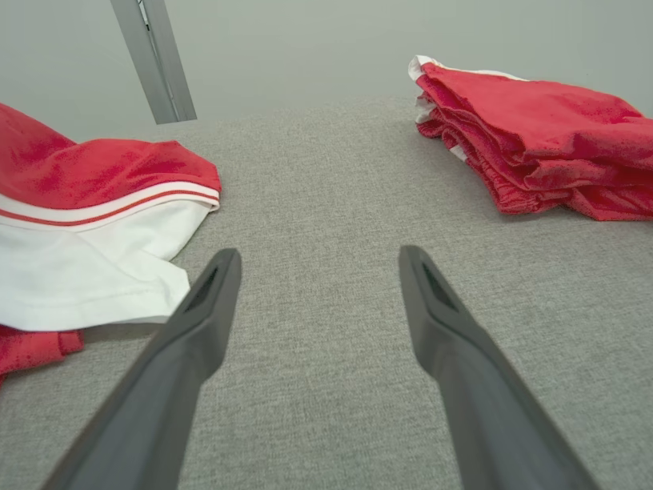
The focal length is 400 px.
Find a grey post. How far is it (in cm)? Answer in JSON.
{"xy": [144, 30], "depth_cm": 62.4}
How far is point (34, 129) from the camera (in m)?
0.237
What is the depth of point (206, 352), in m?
0.083
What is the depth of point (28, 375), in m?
0.182
